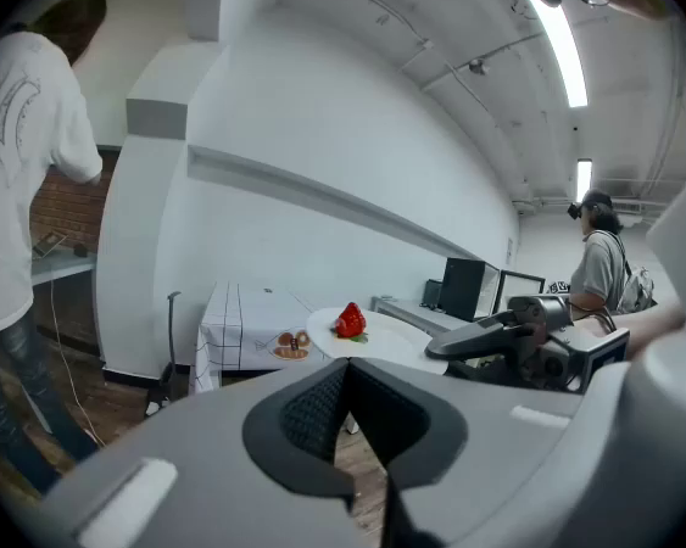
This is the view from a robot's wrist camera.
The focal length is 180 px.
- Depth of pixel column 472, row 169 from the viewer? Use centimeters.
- 188.6 cm.
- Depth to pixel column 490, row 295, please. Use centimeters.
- 124.6 cm.
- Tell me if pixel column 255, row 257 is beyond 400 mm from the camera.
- Yes.
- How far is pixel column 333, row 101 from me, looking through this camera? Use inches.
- 39.0 in.
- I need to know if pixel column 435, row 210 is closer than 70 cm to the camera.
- No.
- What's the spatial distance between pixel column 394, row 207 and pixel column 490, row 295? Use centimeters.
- 107.1 cm.
